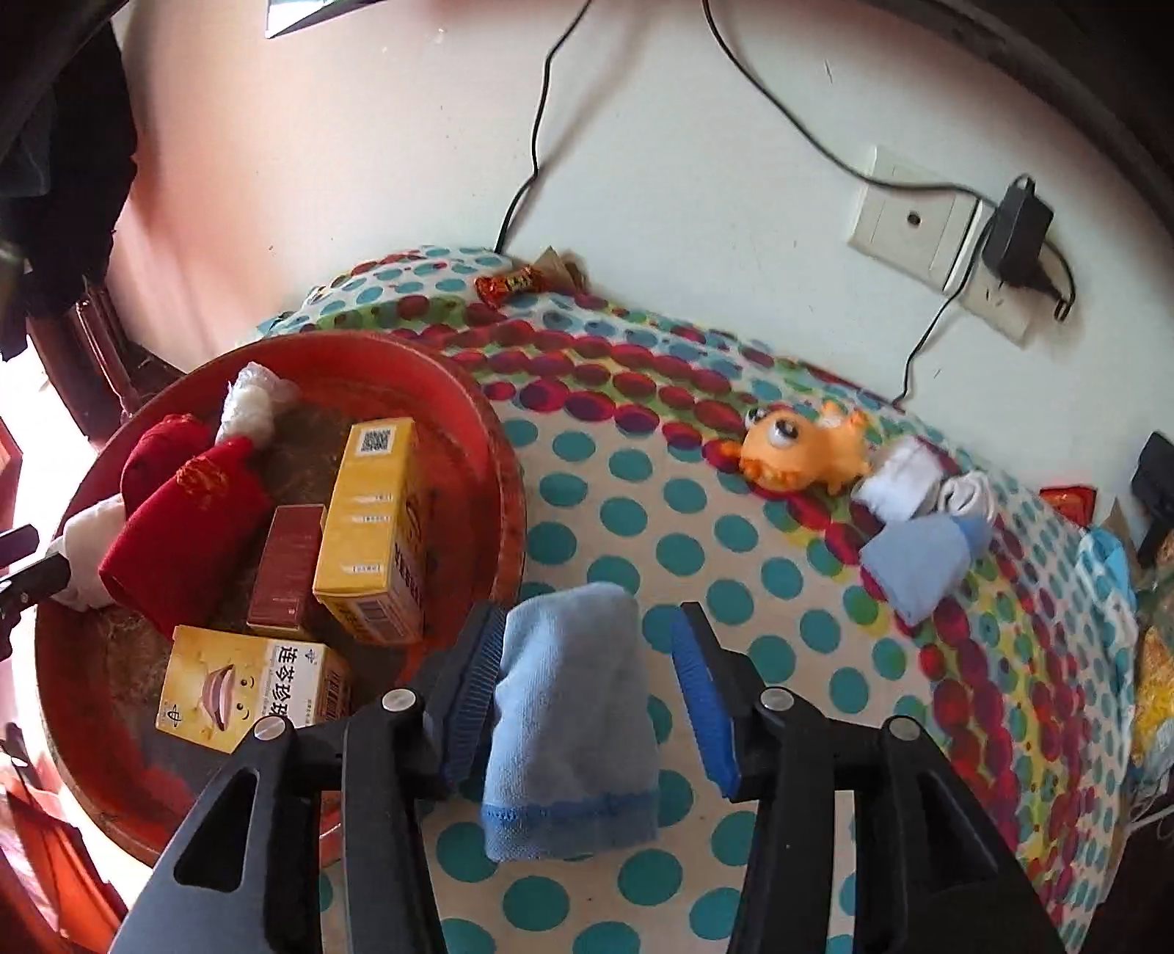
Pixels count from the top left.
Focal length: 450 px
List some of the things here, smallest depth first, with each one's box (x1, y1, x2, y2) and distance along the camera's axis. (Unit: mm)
yellow box: [313, 418, 426, 646], 139 mm
white wall socket: [848, 146, 977, 291], 207 mm
white plastic bag: [215, 363, 300, 450], 210 mm
orange fish toy: [722, 401, 871, 495], 213 mm
red candy wrapper: [475, 266, 550, 308], 338 mm

